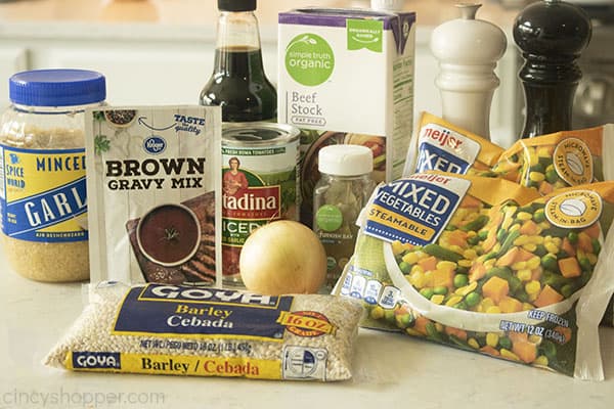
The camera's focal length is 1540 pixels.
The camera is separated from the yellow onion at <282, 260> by 1.085 m.
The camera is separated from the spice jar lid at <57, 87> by 1.117 m.
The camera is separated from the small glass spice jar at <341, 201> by 1.121 m.
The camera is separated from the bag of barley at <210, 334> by 0.998 m.
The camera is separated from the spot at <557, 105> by 1.128 m.
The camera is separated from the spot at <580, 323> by 1.011 m.
